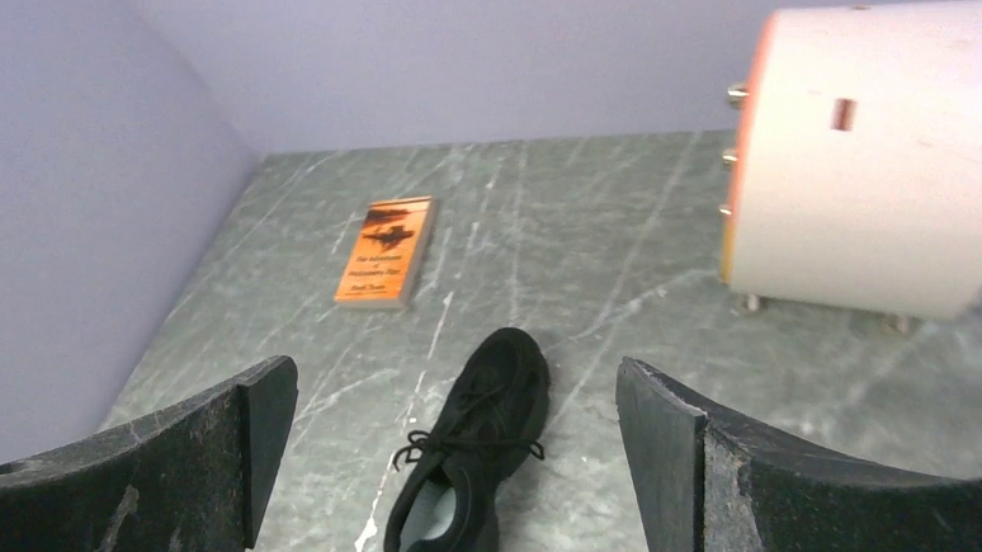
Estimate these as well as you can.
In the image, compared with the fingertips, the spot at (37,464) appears lower.
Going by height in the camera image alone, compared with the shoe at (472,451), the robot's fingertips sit higher.
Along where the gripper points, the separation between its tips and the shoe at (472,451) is 138 millimeters.
